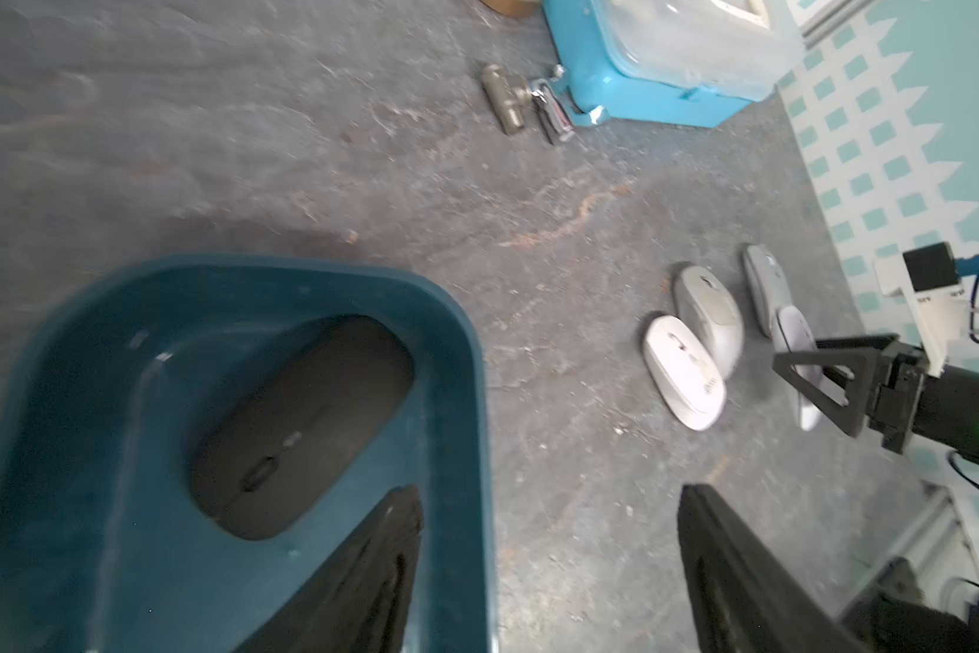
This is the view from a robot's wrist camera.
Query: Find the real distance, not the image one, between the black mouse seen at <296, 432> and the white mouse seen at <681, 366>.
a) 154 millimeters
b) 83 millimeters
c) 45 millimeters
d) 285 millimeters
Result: d
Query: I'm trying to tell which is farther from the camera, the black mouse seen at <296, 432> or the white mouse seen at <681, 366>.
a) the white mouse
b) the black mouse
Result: a
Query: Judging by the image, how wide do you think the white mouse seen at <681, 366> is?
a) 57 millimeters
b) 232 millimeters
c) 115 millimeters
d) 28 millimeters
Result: a
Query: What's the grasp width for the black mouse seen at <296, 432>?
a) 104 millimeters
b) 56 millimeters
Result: b
